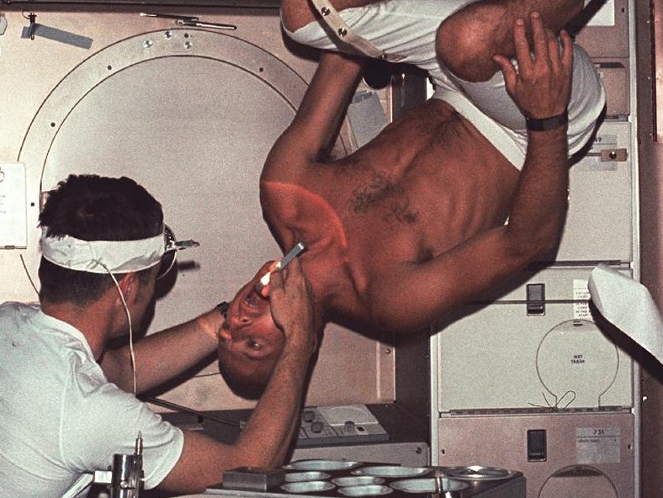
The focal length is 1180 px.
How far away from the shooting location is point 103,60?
3927 millimetres

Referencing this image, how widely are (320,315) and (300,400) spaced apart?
3.48 ft

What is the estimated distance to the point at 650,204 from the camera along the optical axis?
370cm

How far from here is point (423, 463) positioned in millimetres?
3685

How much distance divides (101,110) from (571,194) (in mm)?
1558

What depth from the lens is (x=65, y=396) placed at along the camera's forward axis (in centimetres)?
242

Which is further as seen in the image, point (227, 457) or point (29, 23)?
point (29, 23)

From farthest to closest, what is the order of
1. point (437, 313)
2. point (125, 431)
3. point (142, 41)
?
point (142, 41) > point (437, 313) > point (125, 431)

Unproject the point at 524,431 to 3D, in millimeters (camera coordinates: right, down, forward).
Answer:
(593, 560, 3653)

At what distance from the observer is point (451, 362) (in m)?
3.64

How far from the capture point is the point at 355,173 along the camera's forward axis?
3530mm

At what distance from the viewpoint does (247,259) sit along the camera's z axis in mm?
4068

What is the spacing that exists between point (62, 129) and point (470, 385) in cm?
158

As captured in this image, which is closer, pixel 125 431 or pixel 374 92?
pixel 125 431

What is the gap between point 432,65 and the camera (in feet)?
11.0

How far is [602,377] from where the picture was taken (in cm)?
369

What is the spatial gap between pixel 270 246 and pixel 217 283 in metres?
0.23

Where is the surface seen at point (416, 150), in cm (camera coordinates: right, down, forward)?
(25, -29, 347)

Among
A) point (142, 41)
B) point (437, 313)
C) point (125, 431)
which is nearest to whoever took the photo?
point (125, 431)

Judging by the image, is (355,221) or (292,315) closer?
(292,315)

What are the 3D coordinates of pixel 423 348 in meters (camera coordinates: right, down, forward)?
(0.29, 0.32, 3.78)

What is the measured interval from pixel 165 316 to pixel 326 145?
32.4 inches

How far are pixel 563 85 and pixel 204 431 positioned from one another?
1.68 m
